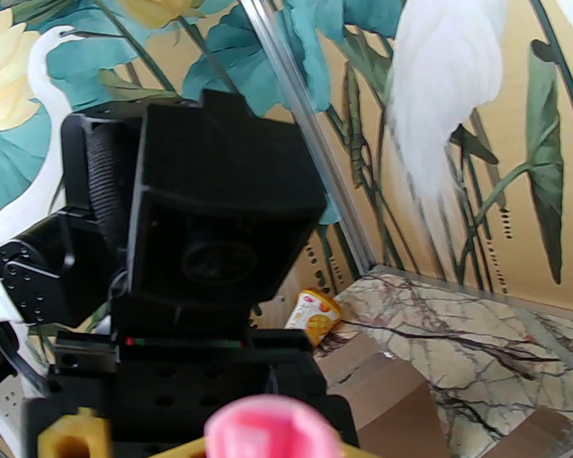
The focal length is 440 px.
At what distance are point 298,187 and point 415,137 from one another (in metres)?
0.655

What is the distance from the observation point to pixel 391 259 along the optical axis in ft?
3.177

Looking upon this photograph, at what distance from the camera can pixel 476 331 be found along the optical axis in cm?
62.4

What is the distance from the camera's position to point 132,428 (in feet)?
0.433

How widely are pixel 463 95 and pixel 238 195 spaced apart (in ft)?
1.880

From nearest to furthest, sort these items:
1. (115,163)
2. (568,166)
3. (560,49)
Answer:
1. (115,163)
2. (560,49)
3. (568,166)

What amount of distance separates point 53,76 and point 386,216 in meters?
0.742

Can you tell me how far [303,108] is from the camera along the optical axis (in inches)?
36.13

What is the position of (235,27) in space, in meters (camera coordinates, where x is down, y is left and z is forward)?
(-0.433, 0.109, 0.855)

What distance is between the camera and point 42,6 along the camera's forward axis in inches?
26.83

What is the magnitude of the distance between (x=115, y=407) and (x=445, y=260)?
29.88 inches

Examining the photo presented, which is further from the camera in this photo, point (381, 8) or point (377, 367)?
point (381, 8)

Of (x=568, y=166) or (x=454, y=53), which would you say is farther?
(x=454, y=53)

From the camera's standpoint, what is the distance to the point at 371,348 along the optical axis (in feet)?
1.429

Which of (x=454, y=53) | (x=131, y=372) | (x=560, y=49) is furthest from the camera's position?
(x=454, y=53)

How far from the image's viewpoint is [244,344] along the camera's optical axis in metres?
0.153

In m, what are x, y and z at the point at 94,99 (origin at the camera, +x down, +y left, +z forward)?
(-0.248, 0.374, 0.755)

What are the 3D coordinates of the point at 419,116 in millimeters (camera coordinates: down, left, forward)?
(-180, -218, 664)

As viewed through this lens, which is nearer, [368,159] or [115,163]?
[115,163]

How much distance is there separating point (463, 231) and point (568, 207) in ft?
0.767

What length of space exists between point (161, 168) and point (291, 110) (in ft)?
2.885

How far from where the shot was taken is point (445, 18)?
1.670ft

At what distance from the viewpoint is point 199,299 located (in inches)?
4.62
